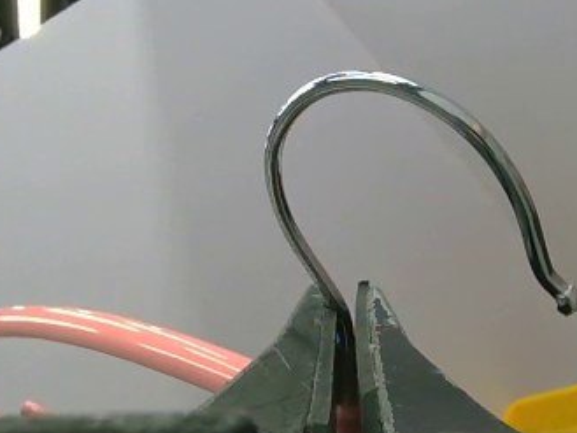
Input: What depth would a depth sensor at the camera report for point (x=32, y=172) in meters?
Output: 0.888
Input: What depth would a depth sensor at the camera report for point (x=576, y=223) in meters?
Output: 0.995
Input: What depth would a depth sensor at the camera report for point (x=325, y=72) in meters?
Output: 1.050
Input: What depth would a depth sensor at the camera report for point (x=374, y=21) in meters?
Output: 1.032
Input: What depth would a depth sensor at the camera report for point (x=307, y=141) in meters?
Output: 1.015
